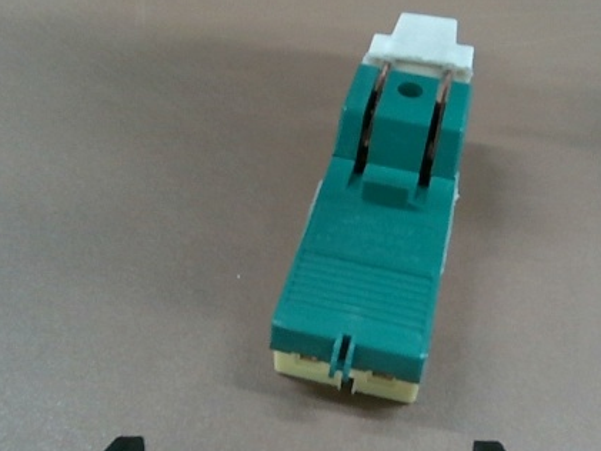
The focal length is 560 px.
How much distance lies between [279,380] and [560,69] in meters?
0.222

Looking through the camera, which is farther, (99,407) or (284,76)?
(284,76)

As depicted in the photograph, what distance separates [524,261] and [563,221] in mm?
29

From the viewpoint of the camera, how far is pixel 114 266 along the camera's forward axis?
200mm

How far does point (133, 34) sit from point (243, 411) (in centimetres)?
21.7

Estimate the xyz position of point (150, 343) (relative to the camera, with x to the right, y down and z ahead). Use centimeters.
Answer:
(-4.8, 3.8, 17.9)

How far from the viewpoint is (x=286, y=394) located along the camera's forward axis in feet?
0.544

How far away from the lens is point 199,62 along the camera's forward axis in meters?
0.283

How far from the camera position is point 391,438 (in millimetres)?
156

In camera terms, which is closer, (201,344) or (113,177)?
(201,344)

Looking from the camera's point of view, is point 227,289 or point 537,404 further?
point 227,289

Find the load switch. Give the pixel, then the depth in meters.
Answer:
(377, 257), 0.163 meters

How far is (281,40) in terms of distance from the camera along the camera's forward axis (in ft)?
0.973

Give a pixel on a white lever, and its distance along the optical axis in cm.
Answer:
(420, 47), 20.2 cm

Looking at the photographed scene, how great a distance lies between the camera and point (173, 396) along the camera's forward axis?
166mm

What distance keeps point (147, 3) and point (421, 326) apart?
0.257m

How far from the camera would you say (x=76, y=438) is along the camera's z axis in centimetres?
15.8

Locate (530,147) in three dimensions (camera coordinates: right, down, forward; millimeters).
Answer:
(102, -35, 241)

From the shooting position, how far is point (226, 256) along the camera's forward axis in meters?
0.202
